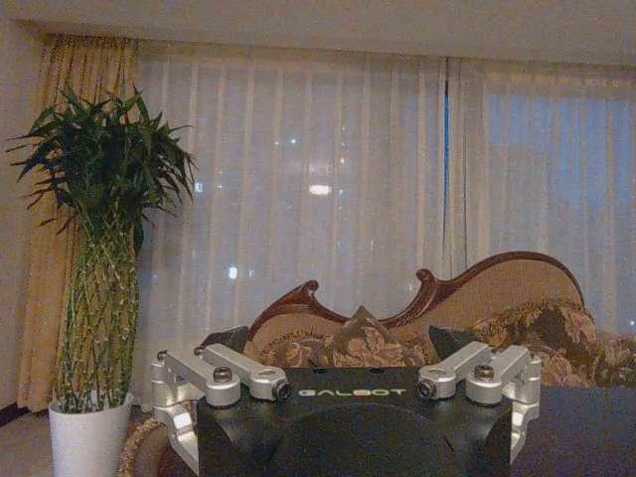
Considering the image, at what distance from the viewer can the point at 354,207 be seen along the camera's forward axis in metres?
2.573

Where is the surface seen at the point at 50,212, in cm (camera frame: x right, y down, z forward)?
(-162.4, -18.6, 233.9)

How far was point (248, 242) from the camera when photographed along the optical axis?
255.1 cm

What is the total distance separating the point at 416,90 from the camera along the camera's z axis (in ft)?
8.597

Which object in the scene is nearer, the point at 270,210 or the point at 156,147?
the point at 156,147

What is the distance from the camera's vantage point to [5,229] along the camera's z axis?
7.222 ft

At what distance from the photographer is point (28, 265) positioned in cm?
238.0

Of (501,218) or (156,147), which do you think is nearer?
(156,147)

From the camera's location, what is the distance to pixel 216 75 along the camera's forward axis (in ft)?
8.457

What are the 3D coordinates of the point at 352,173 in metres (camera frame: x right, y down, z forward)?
(0.212, -0.458, 2.577)

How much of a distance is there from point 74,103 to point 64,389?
4.036 feet

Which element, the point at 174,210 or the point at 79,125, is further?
the point at 174,210

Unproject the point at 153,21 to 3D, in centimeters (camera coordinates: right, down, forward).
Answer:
(-94.5, -126.0, 220.8)

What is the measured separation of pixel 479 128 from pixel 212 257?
78.26 inches

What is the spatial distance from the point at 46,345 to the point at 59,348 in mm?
84

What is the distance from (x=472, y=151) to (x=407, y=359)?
1.663m

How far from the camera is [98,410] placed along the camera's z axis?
172.1cm

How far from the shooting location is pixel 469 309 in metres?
1.888

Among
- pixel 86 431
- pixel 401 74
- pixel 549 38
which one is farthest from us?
pixel 401 74

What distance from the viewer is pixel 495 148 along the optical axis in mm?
2651

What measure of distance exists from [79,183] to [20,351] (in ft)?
4.526

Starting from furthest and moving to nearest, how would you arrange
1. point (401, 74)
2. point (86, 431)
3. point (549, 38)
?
point (401, 74), point (549, 38), point (86, 431)

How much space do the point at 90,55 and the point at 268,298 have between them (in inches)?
73.71
